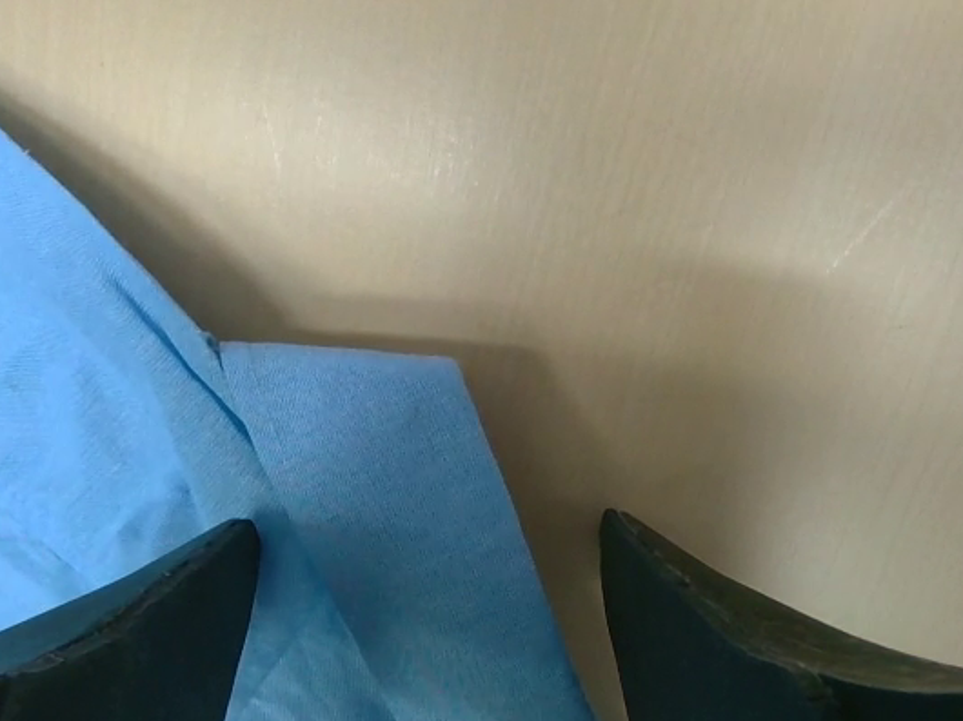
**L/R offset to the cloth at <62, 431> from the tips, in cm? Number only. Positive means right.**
-9.0

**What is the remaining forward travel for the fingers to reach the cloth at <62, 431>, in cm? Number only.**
3.2

